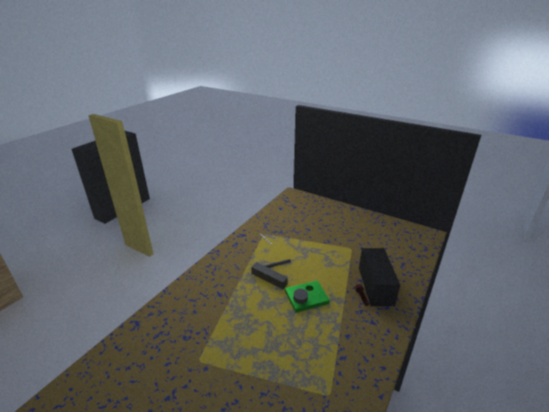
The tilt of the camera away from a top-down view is 58°.
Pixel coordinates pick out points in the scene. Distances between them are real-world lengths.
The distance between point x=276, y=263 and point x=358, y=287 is 21.5 centimeters.
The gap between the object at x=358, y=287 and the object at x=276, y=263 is 17.7 centimeters.
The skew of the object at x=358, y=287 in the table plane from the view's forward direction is 8°.
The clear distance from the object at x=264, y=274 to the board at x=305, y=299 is 0.9 centimeters.
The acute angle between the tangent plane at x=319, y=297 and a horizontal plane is 1°.
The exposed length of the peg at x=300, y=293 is 1.4 centimeters.
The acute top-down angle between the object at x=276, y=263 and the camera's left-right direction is 20°.
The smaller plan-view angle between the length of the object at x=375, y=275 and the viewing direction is 0°.
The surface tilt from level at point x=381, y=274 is 0°.
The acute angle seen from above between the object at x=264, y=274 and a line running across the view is 35°.
